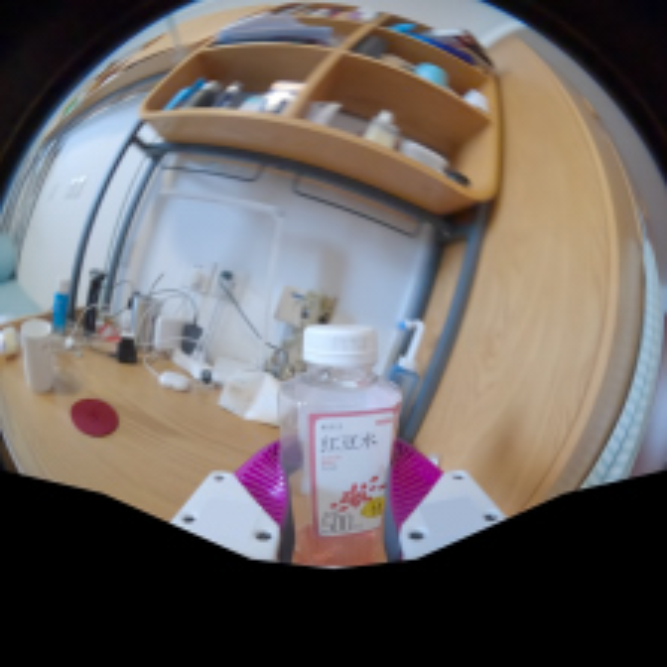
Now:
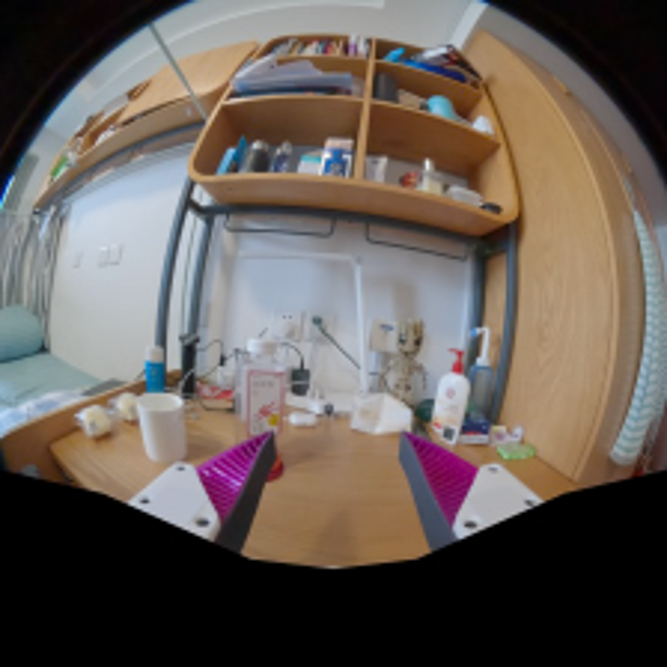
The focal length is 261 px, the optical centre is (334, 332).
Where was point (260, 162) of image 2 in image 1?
[204, 100]
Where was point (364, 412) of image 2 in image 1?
[235, 389]
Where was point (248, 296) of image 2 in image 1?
[168, 238]
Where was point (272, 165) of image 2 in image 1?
[215, 104]
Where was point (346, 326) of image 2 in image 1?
[258, 287]
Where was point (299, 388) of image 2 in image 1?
[187, 346]
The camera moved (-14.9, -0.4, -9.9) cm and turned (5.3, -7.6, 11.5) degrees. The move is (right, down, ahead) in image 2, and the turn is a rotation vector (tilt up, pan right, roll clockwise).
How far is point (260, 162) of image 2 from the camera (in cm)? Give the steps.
Match in image 1: (204, 100)
Lens distortion: too large to triangulate
Depth by eye ≈ 49.8 cm
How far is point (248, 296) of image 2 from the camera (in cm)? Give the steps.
Match in image 1: (168, 238)
Lens distortion: too large to triangulate
Depth by eye ≈ 72.9 cm
